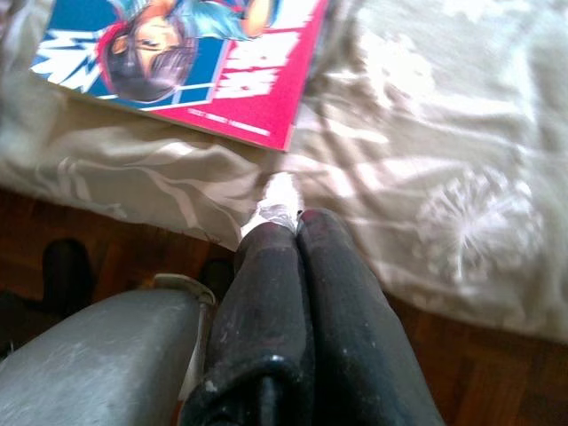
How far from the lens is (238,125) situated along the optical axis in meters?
0.213

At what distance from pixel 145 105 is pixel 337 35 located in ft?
0.416

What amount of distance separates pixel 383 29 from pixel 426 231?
135 millimetres

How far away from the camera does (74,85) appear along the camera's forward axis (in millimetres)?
207

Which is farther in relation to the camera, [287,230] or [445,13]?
[445,13]

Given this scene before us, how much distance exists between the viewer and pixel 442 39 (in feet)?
0.762

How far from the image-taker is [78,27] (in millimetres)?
208

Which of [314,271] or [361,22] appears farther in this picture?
[361,22]

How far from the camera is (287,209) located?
0.104 meters

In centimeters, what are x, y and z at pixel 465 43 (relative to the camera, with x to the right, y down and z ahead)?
(12.0, -10.9, 23.3)

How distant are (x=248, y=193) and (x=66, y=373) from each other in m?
0.141

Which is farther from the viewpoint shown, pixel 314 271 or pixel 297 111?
pixel 297 111

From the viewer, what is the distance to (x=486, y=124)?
0.236 m

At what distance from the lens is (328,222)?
3.45 inches

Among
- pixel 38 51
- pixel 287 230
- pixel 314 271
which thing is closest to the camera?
pixel 314 271

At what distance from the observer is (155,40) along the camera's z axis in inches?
8.34

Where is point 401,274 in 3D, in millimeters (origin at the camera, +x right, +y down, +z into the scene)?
(84, 46, 253)

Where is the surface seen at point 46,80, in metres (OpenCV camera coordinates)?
(-0.138, -0.076, 0.208)

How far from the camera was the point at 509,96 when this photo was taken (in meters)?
0.235

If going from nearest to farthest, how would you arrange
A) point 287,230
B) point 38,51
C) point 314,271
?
1. point 314,271
2. point 287,230
3. point 38,51

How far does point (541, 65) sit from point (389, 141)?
0.376 ft

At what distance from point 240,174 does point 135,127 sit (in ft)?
0.236

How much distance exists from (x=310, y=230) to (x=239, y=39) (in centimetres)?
17.2
